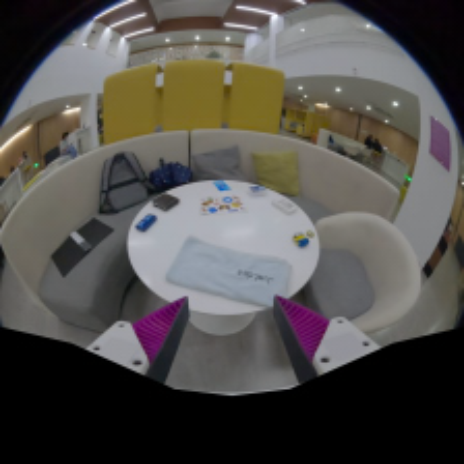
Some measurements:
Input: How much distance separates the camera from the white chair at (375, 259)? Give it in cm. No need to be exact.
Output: 80 cm, roughly.
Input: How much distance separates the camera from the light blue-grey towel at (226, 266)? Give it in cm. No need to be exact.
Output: 58 cm, roughly.
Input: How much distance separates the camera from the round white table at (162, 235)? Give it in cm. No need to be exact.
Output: 68 cm, roughly.
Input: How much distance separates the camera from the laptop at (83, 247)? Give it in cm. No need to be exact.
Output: 84 cm, roughly.
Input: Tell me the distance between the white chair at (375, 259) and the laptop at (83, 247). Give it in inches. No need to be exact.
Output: That's roughly 70 in.
